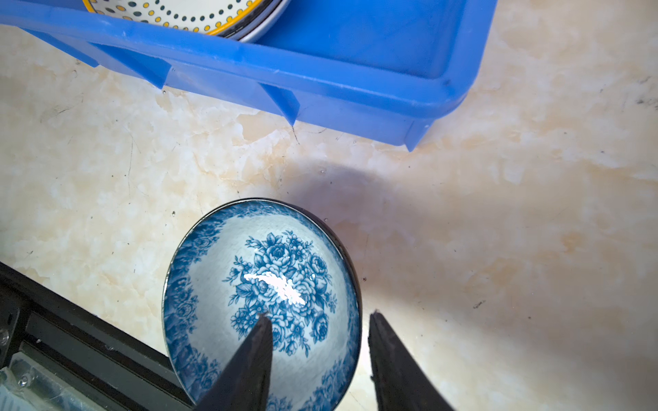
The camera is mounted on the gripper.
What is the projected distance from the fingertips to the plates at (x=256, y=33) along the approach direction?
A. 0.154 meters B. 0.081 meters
A
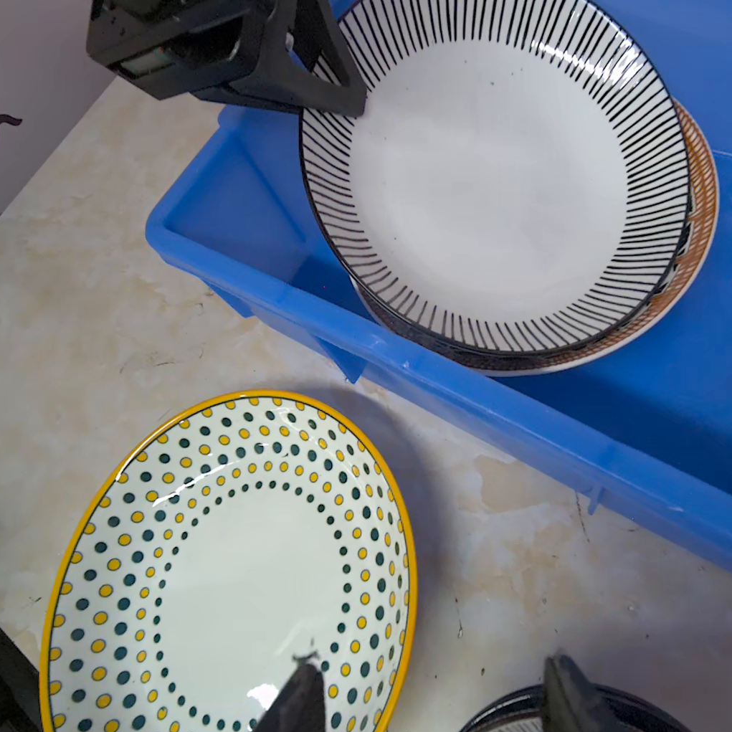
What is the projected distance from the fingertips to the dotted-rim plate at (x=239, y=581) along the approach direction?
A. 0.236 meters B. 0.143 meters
B
